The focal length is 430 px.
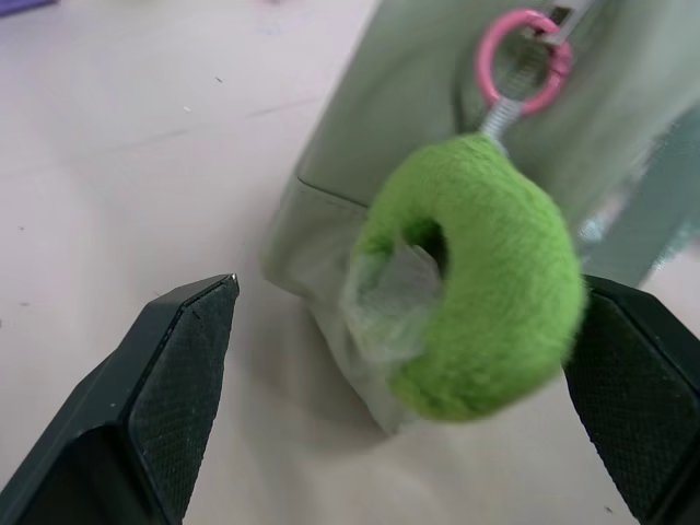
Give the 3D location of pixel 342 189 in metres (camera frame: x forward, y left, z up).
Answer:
(0.128, 0.003, 0.021)

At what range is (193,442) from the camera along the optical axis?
73 mm

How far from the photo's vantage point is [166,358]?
0.065 meters

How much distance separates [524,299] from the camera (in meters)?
0.068

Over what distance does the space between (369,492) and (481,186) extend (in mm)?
124

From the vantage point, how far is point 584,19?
95 millimetres

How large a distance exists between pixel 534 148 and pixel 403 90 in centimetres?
3.7

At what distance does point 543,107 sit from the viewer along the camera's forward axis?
3.91 inches

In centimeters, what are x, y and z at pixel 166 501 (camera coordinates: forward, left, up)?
(6.3, 2.8, -3.6)

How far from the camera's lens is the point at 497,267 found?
7.1cm

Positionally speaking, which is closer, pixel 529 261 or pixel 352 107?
pixel 529 261

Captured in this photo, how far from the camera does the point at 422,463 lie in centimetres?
16.6

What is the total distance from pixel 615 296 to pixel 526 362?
2.3 cm

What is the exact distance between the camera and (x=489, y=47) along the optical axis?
101 mm

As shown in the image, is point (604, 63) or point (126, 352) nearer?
point (126, 352)

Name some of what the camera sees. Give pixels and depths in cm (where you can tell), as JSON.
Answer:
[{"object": "green plush keychain", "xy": [476, 275], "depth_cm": 7.3}, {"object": "pink ring link", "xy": [524, 60]}]
